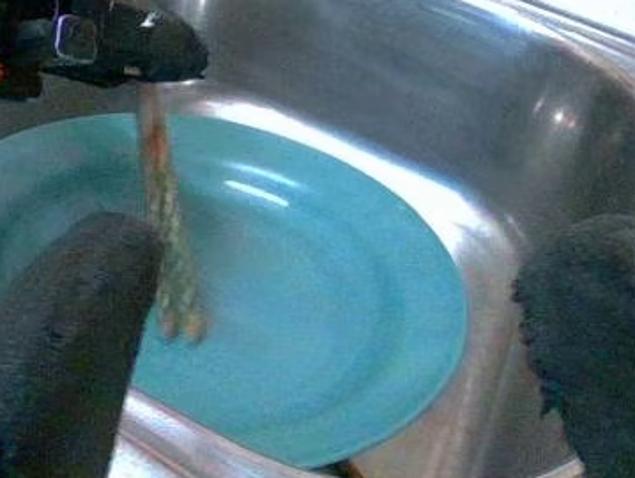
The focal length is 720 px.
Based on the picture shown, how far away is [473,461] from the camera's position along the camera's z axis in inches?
11.86

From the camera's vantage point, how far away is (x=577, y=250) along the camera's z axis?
0.093 m

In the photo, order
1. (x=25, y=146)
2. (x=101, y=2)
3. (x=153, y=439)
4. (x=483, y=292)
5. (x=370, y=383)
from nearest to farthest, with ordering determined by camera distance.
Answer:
(x=153, y=439)
(x=101, y=2)
(x=370, y=383)
(x=25, y=146)
(x=483, y=292)

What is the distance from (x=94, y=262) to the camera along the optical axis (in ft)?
0.284

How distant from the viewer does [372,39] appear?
1.607ft

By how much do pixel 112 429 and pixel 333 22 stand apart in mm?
448

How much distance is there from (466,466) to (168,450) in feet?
0.570

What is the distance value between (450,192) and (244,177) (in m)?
0.168

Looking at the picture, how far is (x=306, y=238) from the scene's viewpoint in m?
0.370

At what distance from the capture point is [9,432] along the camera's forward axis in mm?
62

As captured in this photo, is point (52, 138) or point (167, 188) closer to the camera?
point (167, 188)

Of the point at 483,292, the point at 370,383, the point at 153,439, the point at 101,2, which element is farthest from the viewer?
the point at 483,292

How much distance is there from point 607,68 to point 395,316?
0.704 feet

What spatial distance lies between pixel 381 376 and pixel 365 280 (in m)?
0.066

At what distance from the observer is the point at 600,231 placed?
0.094 metres

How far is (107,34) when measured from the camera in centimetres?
23.1

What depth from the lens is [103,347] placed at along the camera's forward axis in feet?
0.261

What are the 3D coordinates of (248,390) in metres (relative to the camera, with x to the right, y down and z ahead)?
(-0.028, 0.059, 0.287)

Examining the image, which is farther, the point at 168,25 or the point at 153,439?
the point at 168,25

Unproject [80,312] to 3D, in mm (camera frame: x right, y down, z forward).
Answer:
(-26, 8, 77)

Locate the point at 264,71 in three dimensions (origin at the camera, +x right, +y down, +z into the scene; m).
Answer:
(-0.040, -0.124, 0.519)

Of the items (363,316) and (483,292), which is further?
(483,292)

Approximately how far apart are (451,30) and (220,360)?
0.929 feet
